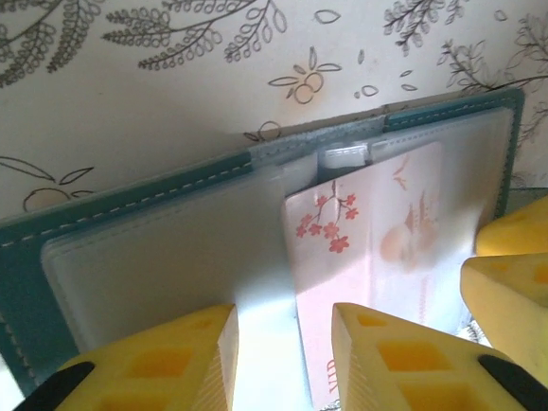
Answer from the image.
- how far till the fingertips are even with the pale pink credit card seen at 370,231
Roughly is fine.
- 2 cm.
